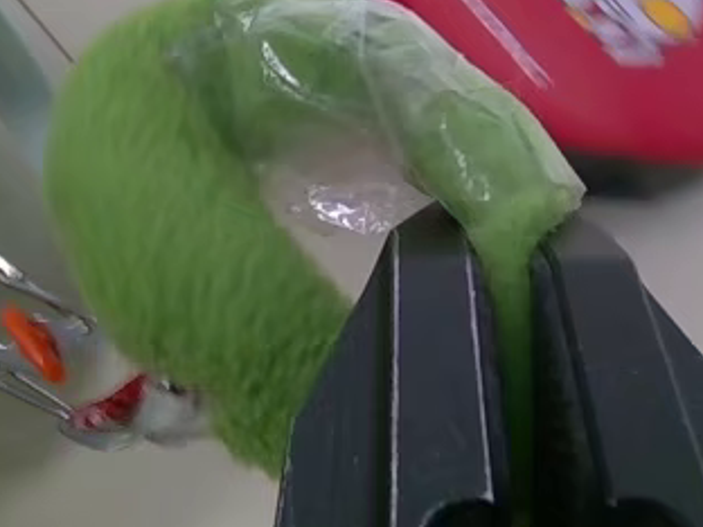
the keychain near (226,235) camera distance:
97 mm
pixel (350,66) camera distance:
101 mm
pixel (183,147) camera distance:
102 mm
